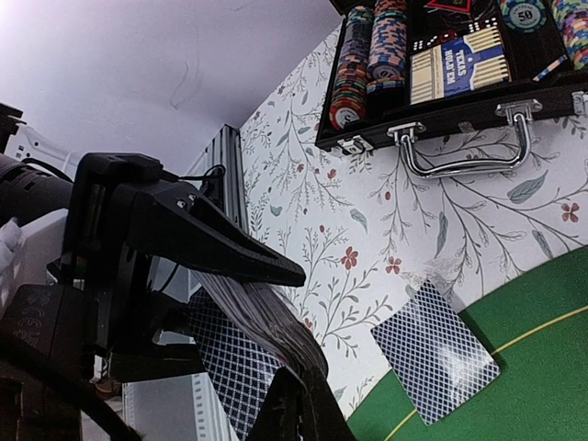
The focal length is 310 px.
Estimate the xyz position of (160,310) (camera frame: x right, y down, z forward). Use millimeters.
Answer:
(-71, 48, 149)

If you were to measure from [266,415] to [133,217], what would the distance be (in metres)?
0.08

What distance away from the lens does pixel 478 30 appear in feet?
0.69

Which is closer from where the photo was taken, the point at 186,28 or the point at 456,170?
the point at 456,170

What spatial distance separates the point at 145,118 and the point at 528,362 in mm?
687

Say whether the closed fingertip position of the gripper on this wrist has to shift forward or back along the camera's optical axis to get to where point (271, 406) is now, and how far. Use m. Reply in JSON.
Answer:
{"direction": "back", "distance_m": 0.025}

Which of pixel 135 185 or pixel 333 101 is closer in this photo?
pixel 135 185

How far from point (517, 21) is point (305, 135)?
278mm

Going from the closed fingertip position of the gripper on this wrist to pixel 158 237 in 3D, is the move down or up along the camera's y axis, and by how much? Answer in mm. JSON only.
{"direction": "up", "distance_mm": 46}

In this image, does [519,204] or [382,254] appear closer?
[519,204]

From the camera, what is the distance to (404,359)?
19.4cm

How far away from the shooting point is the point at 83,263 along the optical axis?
0.10 metres

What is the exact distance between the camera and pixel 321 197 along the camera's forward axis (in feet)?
1.08

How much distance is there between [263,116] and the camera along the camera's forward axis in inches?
19.64

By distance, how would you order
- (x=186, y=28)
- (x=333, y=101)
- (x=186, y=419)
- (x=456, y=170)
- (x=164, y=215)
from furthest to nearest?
(x=186, y=28), (x=186, y=419), (x=333, y=101), (x=456, y=170), (x=164, y=215)

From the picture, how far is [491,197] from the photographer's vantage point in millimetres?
192

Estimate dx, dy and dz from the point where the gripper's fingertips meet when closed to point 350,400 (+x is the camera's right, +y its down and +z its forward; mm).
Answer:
(43, 94, 127)

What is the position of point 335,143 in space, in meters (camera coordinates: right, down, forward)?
(0.039, -0.073, 0.296)

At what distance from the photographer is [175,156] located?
66.5 centimetres

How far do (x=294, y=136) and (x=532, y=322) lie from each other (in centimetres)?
34.7

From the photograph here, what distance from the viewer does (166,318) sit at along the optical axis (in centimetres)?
14.8

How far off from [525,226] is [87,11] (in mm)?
650

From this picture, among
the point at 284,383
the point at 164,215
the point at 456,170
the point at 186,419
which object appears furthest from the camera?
the point at 186,419

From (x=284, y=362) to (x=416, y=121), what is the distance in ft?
0.68

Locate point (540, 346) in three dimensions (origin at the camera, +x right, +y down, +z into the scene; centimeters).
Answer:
(14.5, 7.6, 13.5)

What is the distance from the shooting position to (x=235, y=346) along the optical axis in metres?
0.11

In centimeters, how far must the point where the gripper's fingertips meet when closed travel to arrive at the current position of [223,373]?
3.5
